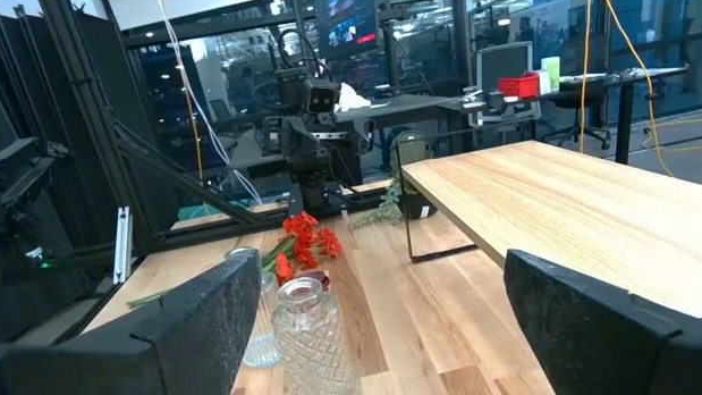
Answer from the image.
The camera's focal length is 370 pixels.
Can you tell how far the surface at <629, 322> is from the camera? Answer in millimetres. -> 64
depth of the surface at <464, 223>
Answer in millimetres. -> 313
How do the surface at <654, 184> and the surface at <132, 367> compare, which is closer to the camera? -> surface at <132, 367>
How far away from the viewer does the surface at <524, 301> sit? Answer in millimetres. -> 95
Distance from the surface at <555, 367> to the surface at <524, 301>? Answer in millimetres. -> 17
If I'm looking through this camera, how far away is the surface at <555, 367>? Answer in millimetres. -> 84
